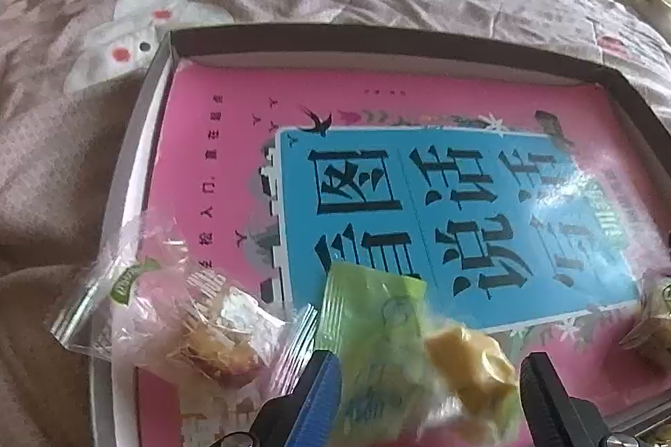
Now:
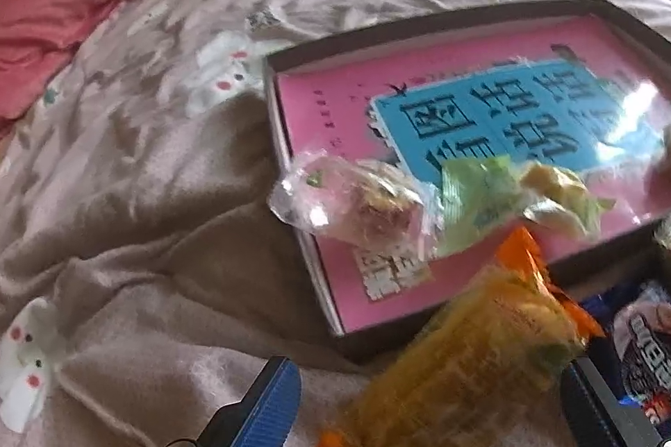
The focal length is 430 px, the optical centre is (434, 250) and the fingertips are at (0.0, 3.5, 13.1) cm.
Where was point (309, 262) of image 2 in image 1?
[96, 403]
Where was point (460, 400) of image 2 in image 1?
out of view
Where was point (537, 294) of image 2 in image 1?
out of view
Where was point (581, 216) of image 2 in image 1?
[497, 424]
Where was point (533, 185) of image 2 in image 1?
[442, 369]
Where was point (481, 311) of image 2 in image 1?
out of view
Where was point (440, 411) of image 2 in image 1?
out of view
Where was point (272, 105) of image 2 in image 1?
[150, 108]
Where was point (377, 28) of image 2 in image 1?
[332, 28]
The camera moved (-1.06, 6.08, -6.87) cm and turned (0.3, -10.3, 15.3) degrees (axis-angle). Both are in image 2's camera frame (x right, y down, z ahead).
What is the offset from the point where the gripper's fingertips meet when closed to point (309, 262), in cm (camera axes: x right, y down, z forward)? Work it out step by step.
Same point in image 1: (96, 403)
Lens distortion: too large to triangulate
Depth ≈ 16.4 cm
Right of the camera = (x - centre x) × depth / focal length = (309 - 434) × 16.4 / 430 = -4.8 cm
Down from the camera = (y - centre y) × depth / focal length = (262 - 250) × 16.4 / 430 = 0.5 cm
Offset = (right, down, depth) - fingertips = (-4.8, 0.5, 16.4) - (0.0, 3.5, 13.1) = (-4.8, -3.0, 3.3) cm
Would the fingertips close on that exact spot? no
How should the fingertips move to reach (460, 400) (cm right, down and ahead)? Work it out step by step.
Same point in image 1: out of view, so can't triangulate
Depth ≈ 12.8 cm
Right of the camera = (x - centre x) × depth / focal length = (460 - 434) × 12.8 / 430 = 0.8 cm
Down from the camera = (y - centre y) × depth / focal length = (400 - 250) × 12.8 / 430 = 4.5 cm
Offset = (right, down, depth) - fingertips = (0.8, 4.5, 12.8) - (0.0, 3.5, 13.1) = (0.8, 1.0, -0.3) cm
Would the fingertips close on that exact spot? maybe
